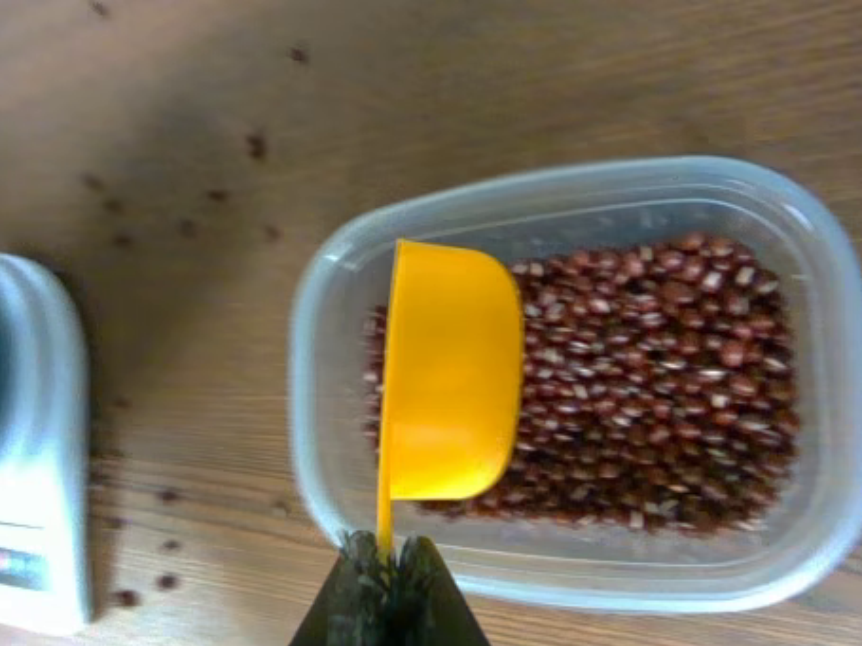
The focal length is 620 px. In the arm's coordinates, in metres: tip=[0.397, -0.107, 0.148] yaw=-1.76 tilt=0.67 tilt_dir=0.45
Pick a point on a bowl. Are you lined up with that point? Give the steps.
Bowl: pixel (618, 205)
Going straight down, the gripper lands at: (553, 478)
Offset right in the picture ≈ 0.025 m
Offset up in the picture ≈ 0.080 m
Picture right, in the arm's axes = (cos(yaw), sin(yaw)) = (cos(-1.76), sin(-1.76)) = (-0.188, -0.982)
Picture up, in the arm's axes = (-sin(yaw), cos(yaw)) = (0.982, -0.188)
Move = offset right × picture right + offset up × picture up = 0.025 × (-0.188, -0.982) + 0.080 × (0.982, -0.188) = (0.074, -0.040) m
Goal = tip + move = (0.397, -0.107) + (0.074, -0.040) = (0.471, -0.147) m
Length of the move = √(0.074² + (-0.040)²) = 0.084 m
Lined up (within 0.02 m)? 0.084 ≥ 0.02, so no
